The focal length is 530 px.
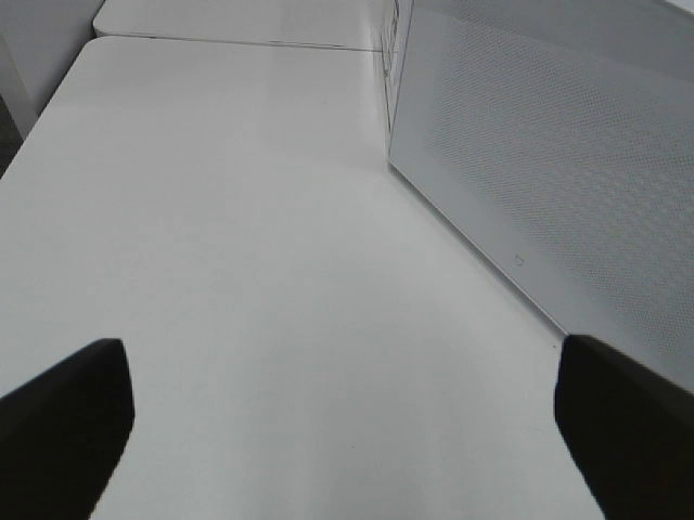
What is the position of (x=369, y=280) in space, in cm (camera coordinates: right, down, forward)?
(2.0, 3.6, 44.7)

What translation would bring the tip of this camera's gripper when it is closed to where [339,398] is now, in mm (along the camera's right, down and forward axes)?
(-3, 81, 254)

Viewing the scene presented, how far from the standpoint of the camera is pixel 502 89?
0.373 metres

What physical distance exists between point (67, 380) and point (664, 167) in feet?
1.000

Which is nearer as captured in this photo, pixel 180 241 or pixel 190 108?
pixel 180 241

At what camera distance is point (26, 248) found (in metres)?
0.449

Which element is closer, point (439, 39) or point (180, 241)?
point (439, 39)

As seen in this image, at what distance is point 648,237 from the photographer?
31.7cm

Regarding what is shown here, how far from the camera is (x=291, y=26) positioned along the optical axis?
0.734 metres

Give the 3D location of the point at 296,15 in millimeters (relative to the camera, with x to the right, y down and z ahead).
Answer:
(-68, -311, 756)

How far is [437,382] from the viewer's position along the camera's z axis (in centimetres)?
38.7

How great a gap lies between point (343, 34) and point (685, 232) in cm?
54.4

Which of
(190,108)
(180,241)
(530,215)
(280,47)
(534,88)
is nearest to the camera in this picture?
(534,88)

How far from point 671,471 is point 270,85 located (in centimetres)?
60.9

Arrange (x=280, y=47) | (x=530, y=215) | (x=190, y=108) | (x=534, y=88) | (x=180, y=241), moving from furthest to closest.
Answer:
(x=280, y=47), (x=190, y=108), (x=180, y=241), (x=530, y=215), (x=534, y=88)

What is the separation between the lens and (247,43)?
0.695m

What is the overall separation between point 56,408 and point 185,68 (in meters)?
0.620

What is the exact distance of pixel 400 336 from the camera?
412mm

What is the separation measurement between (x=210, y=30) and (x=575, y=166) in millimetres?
541

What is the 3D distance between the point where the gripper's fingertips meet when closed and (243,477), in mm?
253

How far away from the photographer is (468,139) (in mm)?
423

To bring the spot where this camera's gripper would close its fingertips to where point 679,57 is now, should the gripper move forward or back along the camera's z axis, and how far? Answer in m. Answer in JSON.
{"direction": "forward", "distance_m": 0.145}

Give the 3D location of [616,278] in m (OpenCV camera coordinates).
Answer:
(0.176, 0.027, 0.349)

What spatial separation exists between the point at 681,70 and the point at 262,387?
312 millimetres

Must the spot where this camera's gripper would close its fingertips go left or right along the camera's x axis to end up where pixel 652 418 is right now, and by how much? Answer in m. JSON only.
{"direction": "right", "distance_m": 0.051}

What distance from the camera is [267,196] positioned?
1.669 ft

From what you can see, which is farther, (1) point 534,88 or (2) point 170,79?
(2) point 170,79
